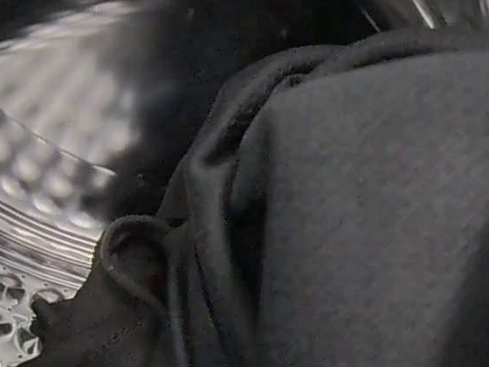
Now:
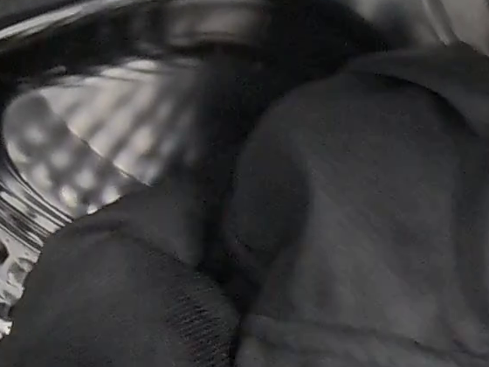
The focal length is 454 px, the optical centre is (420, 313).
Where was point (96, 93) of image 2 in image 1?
[27, 64]
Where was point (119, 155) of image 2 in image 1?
[58, 133]
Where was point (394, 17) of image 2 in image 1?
out of view
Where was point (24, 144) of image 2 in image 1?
out of view
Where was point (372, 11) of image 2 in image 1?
out of view
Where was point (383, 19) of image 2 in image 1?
out of view
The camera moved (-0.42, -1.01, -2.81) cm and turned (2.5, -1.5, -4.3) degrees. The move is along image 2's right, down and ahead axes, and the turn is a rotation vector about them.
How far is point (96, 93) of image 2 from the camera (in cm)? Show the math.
In image 1: (27, 64)
Lens distortion: too large to triangulate
Depth by eye ≈ 19.5 cm
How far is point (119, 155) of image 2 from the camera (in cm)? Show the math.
In image 1: (58, 133)
Lens distortion: too large to triangulate
Depth by eye ≈ 23.1 cm
